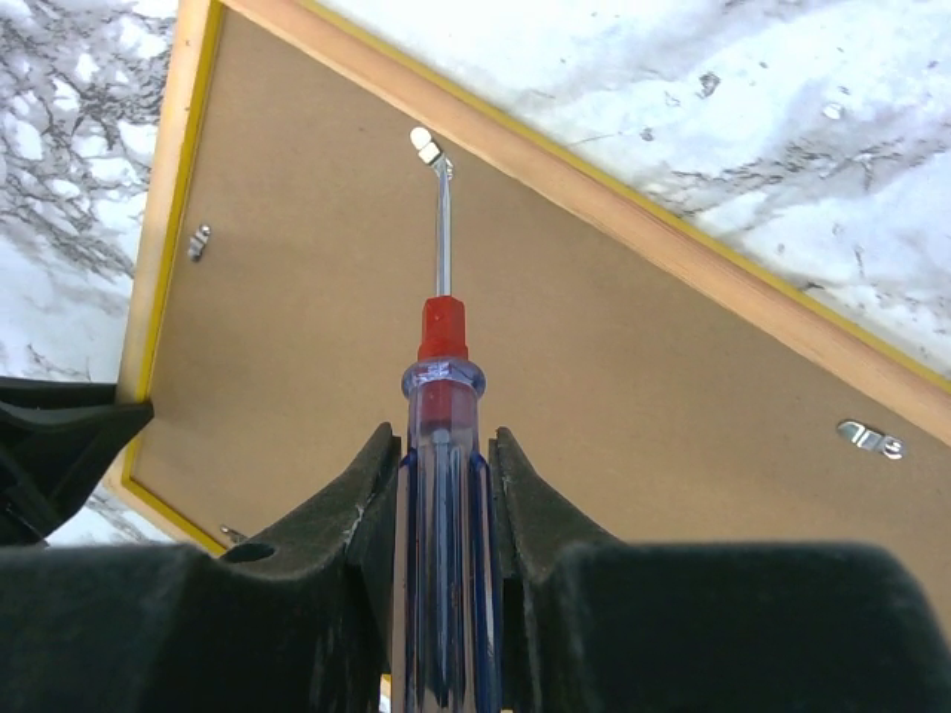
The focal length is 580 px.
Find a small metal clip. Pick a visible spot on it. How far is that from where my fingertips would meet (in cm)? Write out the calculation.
Where the fingertips would meet: at (457, 437), depth ≈ 14.9 cm
Small metal clip: at (867, 438), depth ≈ 21.7 cm
Ahead = object depth − fingertip depth = 21.7 − 14.9 = 6.8 cm
Right of the fingertips ≈ 15.1 cm
Down from the fingertips ≈ 1.0 cm
Distance = √(ahead² + right² + down²) = √(6.8² + 15.1² + 1.0²) = 16.6 cm
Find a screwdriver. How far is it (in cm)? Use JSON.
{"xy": [448, 597], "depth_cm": 10.7}
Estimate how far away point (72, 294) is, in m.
0.359
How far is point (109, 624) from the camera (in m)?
0.031
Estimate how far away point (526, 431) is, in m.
0.269
